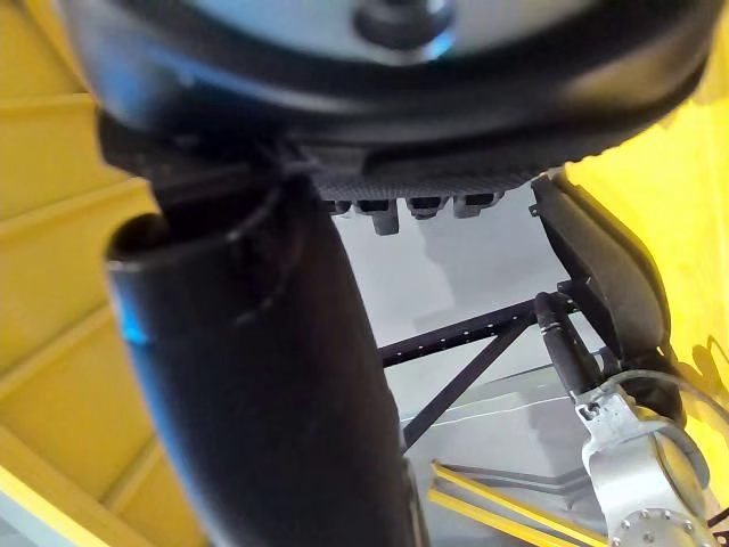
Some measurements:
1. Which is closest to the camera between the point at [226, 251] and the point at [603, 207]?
the point at [226, 251]
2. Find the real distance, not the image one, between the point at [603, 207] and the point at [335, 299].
30 centimetres
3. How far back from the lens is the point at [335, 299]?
6 centimetres
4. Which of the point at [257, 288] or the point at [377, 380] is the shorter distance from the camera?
the point at [257, 288]
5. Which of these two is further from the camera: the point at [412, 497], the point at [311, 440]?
the point at [412, 497]
